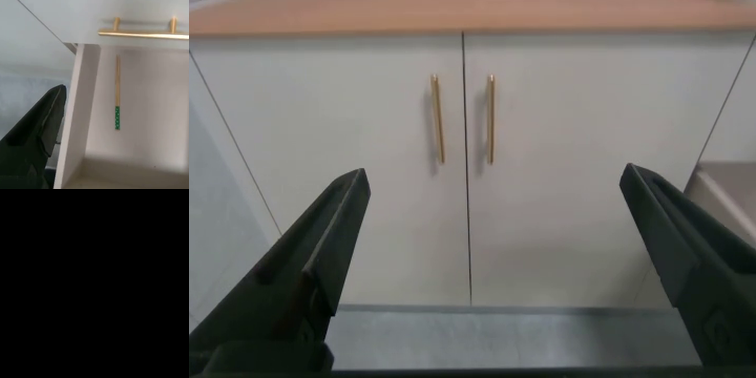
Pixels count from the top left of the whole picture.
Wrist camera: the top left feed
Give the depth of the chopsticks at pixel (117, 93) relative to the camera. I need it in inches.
23.5 in

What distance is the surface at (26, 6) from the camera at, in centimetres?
31.6 cm

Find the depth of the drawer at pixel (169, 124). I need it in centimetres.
53.7 cm

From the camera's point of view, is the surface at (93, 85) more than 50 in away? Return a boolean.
false

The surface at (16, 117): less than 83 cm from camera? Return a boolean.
false

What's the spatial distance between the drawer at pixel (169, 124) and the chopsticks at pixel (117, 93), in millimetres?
191 mm

